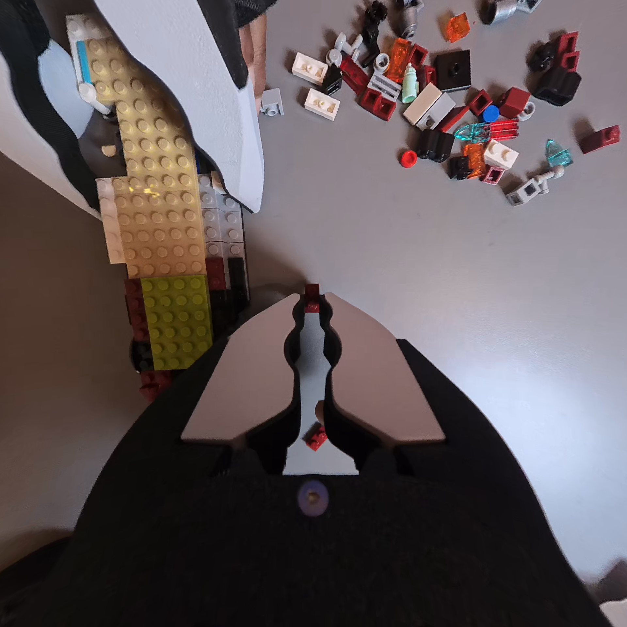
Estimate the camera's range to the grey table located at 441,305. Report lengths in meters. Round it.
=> The camera is 0.15 meters from the grey table located at 441,305.
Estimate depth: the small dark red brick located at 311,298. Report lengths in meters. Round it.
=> About 0.14 meters from the camera.
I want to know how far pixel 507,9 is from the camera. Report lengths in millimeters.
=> Depth: 122 millimeters.
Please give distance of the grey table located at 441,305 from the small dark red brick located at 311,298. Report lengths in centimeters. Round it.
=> It's about 8 centimeters.
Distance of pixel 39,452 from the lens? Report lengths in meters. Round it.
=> Maybe 0.17 meters.
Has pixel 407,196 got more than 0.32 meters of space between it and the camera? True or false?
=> false
